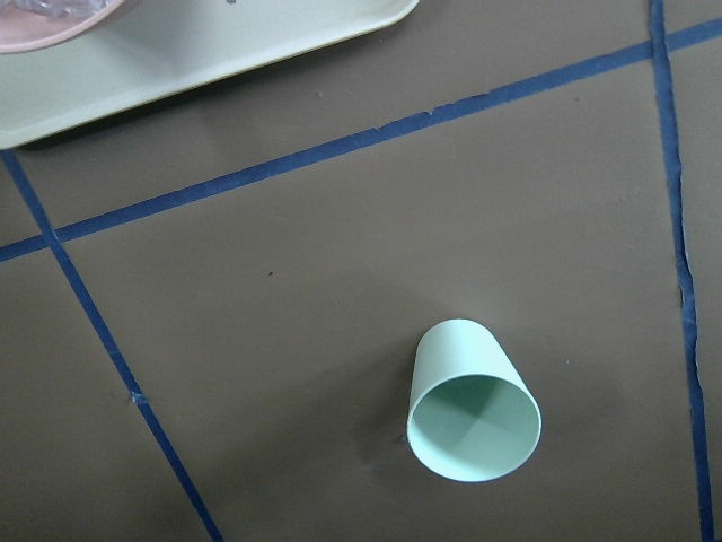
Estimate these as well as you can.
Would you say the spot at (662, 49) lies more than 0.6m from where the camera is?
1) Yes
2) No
2
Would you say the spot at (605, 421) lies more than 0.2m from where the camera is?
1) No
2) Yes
2
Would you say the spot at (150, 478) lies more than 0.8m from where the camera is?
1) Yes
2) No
2
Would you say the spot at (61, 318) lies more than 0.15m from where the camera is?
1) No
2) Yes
2
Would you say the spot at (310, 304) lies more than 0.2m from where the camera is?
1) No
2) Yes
2
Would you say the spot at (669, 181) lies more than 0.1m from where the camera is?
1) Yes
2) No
1
